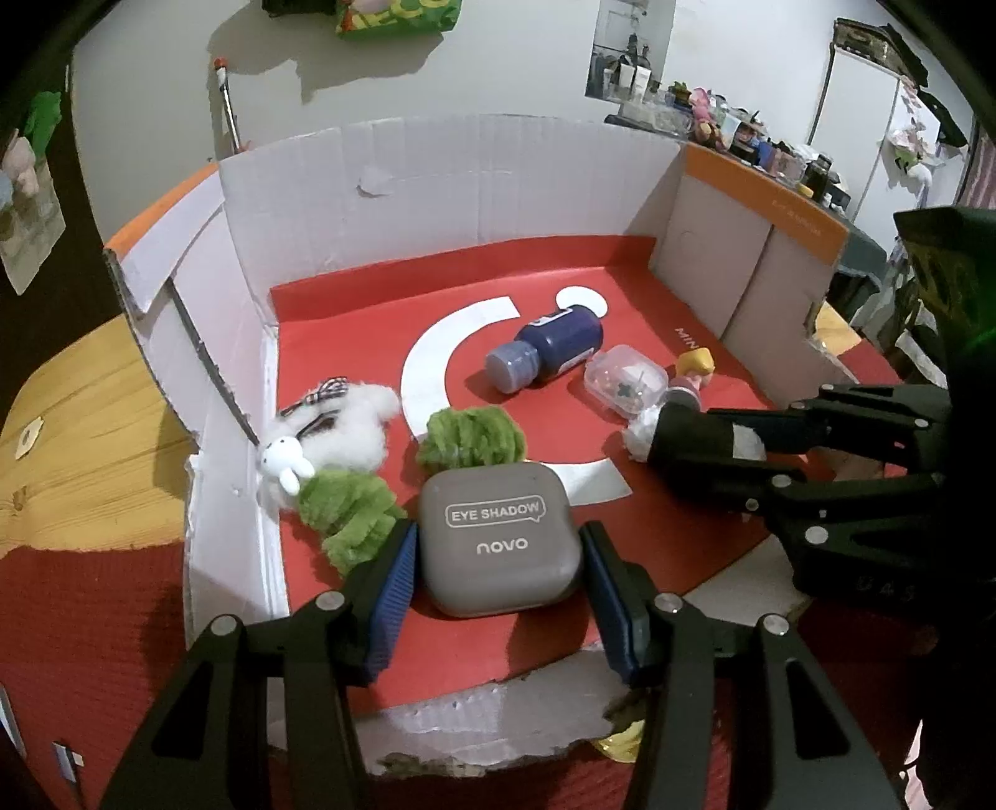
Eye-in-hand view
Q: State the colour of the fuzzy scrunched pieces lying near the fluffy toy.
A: The fuzzy pieces are green.
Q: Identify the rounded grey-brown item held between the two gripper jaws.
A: It is an eye shadow case.
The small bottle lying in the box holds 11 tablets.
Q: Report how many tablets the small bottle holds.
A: The small bottle holds 11 tablets.
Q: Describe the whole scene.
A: A black gripper reaches into an open cardboard box with a red bottom, where small items such as a bottle, a clear plastic container, fuzzy pieces and a fluffy toy are lying. A second black gripper reaches in from the right. Behind the box are a pale wall, a cluttered surface and a white cabinet.
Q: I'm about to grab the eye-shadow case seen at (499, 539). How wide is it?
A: 4.4 centimeters
